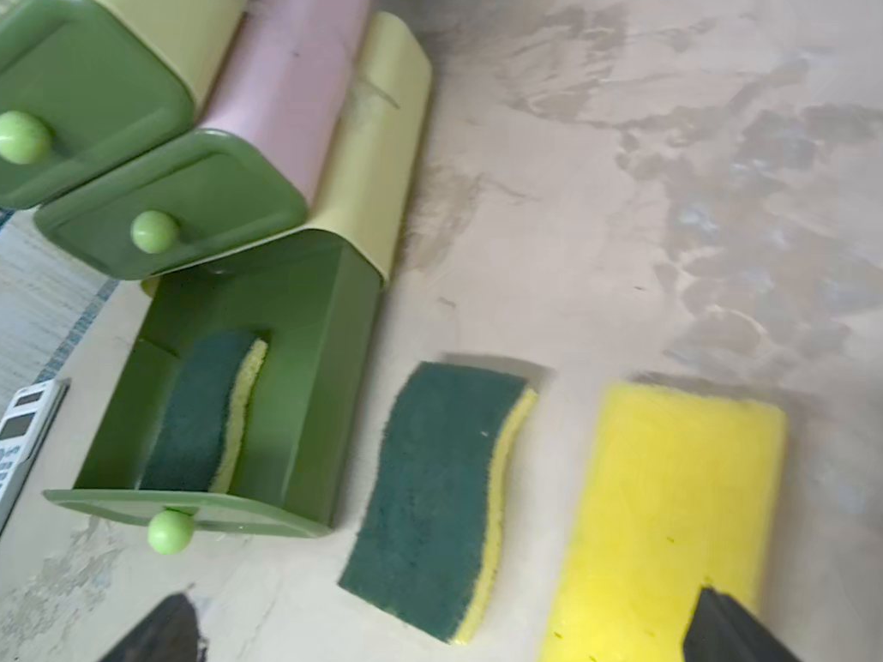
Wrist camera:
Which direction, right or left, would you tug the dark green sponge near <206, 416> to get it farther from the middle of the image? left
To slide the dark green sponge away from the centre of the photo, which side of it should you push on, left or right? right
If the drawer near <200, 198> were shoved to the right across the picture, would it head toward the middle or the edge? the middle
Sorting detections by x ascending, would the drawer near <200, 198> come after or before an object sitting exactly at the image centre? before
